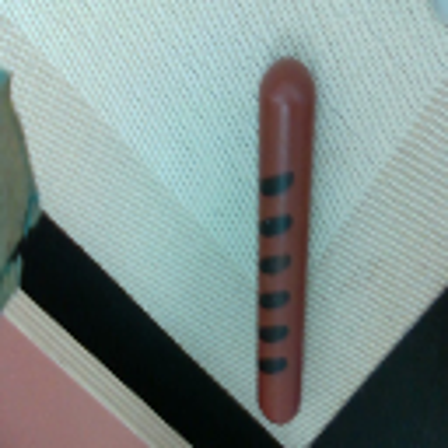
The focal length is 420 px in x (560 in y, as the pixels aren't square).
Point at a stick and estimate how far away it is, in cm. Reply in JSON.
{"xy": [285, 246], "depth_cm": 15.2}
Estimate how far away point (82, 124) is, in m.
0.156
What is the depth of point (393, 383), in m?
0.185
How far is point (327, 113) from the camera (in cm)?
15.4
